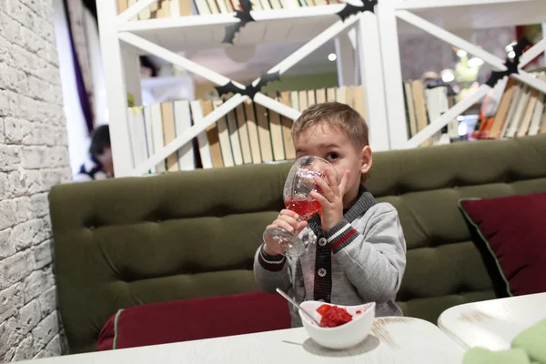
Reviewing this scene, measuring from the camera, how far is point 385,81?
206 cm

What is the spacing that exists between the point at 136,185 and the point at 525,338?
150cm

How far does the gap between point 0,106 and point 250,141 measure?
3.27ft

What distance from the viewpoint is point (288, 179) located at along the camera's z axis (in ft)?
3.25

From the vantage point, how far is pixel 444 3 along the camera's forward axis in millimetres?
2070

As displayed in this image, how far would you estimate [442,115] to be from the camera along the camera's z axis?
6.91ft

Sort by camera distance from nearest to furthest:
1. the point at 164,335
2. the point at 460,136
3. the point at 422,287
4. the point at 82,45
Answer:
the point at 164,335, the point at 422,287, the point at 460,136, the point at 82,45

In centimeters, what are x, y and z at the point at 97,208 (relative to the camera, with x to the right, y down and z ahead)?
(-70, 11, 182)

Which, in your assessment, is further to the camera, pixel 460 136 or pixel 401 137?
pixel 460 136

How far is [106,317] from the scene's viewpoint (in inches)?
70.7

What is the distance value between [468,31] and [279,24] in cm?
110

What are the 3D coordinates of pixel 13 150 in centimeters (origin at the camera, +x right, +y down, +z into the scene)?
(-94, -11, 165)

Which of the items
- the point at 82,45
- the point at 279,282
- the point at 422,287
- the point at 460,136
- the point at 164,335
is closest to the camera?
the point at 279,282

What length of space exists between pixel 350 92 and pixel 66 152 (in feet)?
4.41

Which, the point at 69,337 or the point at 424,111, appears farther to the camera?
the point at 424,111

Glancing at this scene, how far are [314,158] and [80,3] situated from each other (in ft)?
15.0

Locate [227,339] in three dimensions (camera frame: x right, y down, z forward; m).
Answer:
(-0.09, 0.31, 0.90)

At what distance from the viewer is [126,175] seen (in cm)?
201

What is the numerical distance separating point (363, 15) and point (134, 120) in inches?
44.6

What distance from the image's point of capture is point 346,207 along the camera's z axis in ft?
4.35

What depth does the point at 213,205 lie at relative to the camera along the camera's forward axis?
73.0 inches

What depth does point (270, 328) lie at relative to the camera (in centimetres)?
159

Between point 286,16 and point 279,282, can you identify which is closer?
point 279,282
